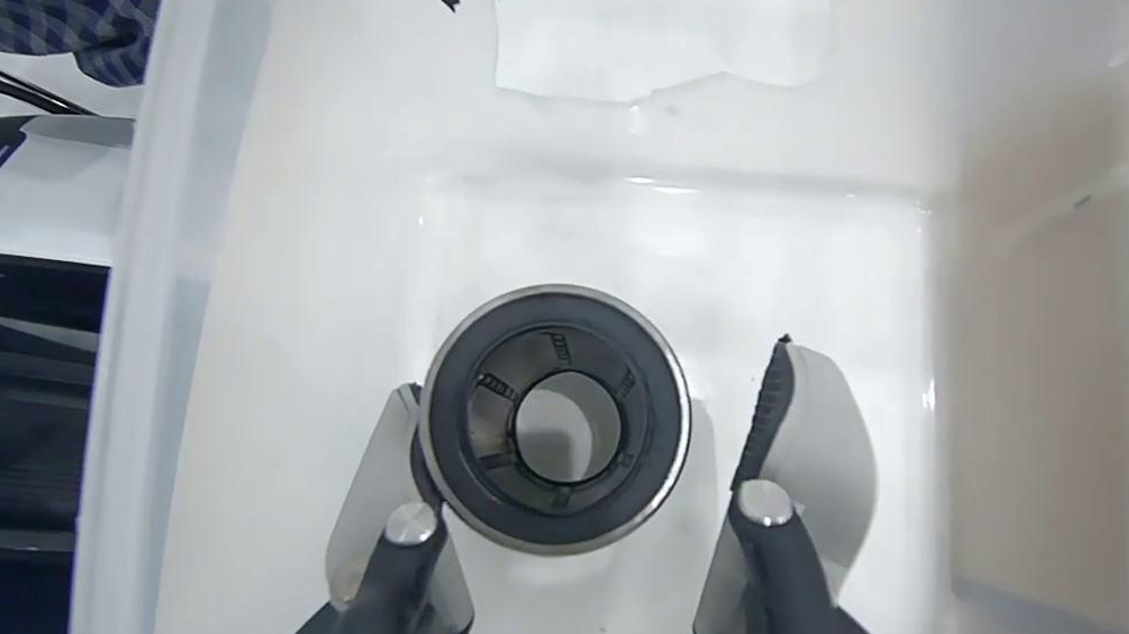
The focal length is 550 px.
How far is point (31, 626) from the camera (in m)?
0.399
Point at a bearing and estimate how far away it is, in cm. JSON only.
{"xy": [459, 425], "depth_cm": 10.0}
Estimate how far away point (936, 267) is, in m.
0.175
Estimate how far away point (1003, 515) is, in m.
0.143
